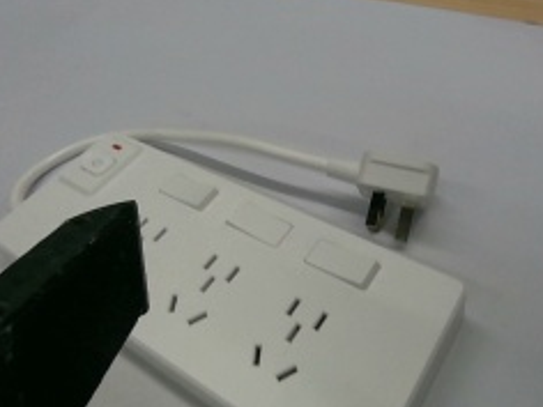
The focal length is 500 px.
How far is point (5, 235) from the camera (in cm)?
24.0
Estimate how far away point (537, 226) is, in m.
0.239
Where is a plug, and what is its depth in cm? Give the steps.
Location: (399, 178)
Endpoints: (358, 183), (424, 204)
Span in pixels = √((424 − 358)² + (204 − 183)²) = 69 px
Real span ≈ 3.2 cm
Distance from the camera = focal length × real span / span in pixels = 500 × 3.2 / 69 = 23.2 cm
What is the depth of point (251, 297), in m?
0.201
